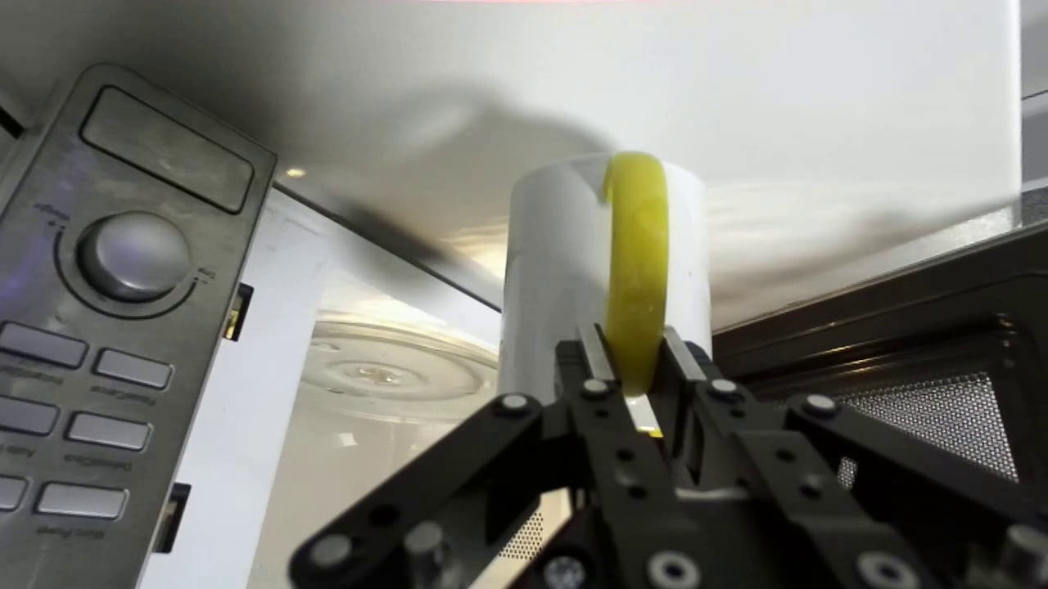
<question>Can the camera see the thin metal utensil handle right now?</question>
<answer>No.</answer>
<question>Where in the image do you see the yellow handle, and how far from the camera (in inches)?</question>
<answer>x=639, y=254, 6.1 inches</answer>
